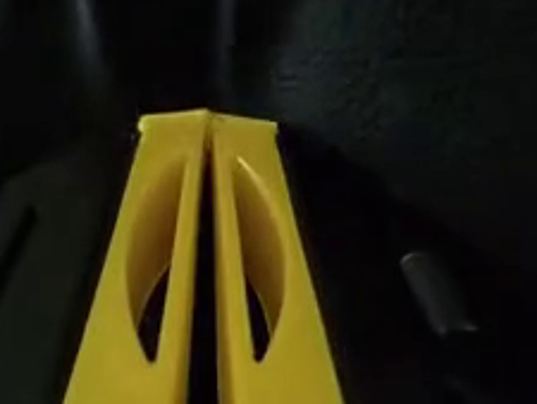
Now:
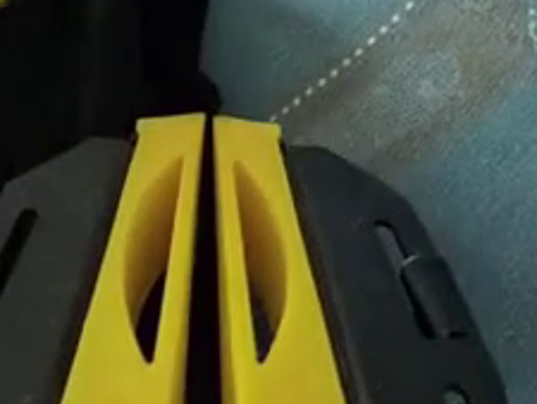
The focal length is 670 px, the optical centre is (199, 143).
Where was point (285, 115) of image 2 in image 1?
out of view
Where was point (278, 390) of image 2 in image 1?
moved
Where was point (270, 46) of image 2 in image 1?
out of view
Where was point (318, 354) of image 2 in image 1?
moved
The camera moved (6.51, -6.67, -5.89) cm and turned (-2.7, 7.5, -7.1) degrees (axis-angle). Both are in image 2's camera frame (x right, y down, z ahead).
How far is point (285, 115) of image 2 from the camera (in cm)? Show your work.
In image 1: out of view, so can't triangulate
Depth ≈ 17.6 cm
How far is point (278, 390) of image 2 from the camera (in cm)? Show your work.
In image 1: it moved, so can't triangulate
Depth ≈ 7.3 cm
